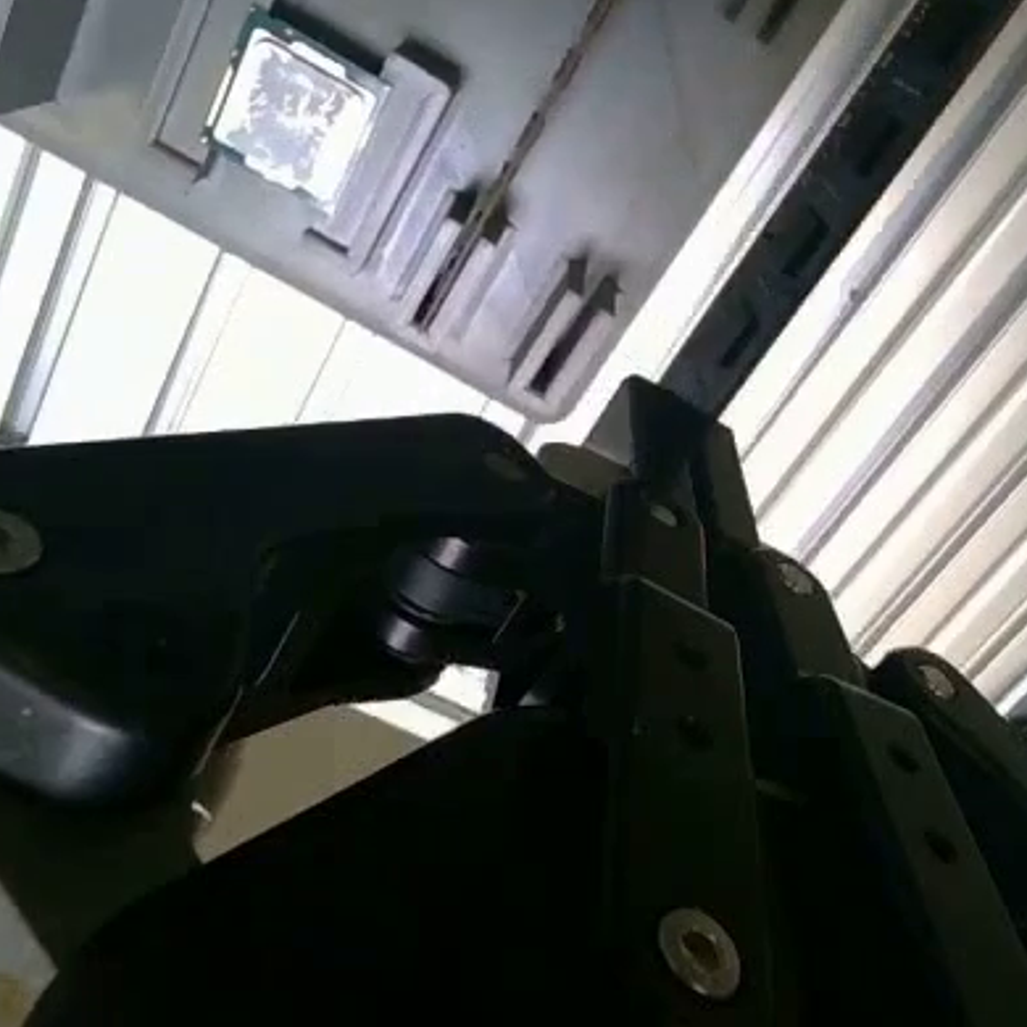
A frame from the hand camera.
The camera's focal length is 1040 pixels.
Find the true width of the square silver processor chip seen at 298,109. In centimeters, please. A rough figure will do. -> 4 centimeters
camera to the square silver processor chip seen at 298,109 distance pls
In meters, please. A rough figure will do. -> 0.26 meters
